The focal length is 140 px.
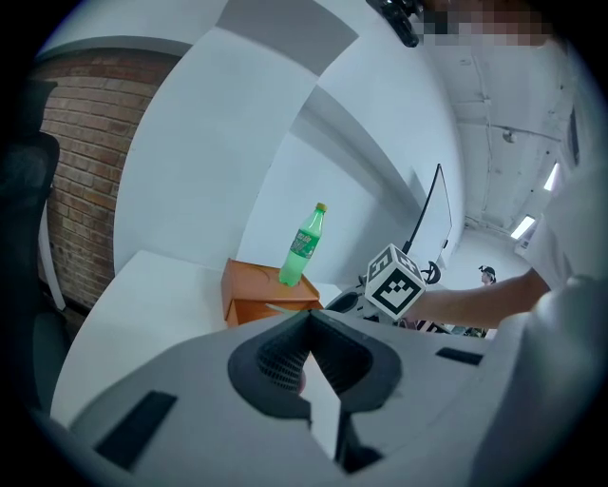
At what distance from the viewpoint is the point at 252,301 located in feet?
0.92

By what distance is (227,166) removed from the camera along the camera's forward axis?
337 millimetres

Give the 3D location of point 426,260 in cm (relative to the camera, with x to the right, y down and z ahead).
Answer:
(112.6, 17.0, 109.9)

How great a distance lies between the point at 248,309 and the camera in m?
0.29

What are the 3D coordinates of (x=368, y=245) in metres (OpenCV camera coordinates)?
(0.484, 0.031, 1.051)

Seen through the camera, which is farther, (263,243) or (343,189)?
(343,189)

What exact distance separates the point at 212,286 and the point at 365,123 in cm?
82.7

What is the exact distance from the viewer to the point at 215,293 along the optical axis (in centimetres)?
32.1

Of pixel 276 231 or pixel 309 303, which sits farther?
pixel 276 231

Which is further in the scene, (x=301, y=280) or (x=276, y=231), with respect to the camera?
(x=276, y=231)

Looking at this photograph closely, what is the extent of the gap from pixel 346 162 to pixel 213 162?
64.0 cm

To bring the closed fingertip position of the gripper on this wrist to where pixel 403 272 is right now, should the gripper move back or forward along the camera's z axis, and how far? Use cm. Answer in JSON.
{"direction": "forward", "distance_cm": 5.2}

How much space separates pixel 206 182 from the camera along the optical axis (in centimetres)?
32.6

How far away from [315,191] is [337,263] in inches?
20.37

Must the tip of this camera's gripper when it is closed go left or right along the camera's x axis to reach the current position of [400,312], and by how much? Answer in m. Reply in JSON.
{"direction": "right", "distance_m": 0.125}

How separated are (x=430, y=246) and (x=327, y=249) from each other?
1.01 meters

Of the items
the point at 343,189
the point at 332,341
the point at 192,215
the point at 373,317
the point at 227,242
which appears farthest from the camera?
the point at 343,189

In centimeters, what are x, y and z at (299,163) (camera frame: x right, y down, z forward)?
(-2.5, -35.5, 59.8)

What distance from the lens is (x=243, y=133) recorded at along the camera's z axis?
1.052ft

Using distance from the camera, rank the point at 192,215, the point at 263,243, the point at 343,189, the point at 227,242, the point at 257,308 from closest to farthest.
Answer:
1. the point at 257,308
2. the point at 192,215
3. the point at 227,242
4. the point at 263,243
5. the point at 343,189

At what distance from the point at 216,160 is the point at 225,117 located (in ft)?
0.40

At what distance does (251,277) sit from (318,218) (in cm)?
23.0

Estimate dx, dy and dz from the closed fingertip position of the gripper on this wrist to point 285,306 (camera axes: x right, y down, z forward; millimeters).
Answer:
(-59, 115, 242)

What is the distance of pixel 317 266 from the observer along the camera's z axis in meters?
0.89

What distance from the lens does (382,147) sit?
22.79 inches

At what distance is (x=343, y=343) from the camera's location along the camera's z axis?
0.215ft

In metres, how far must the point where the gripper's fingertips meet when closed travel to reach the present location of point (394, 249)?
0.16
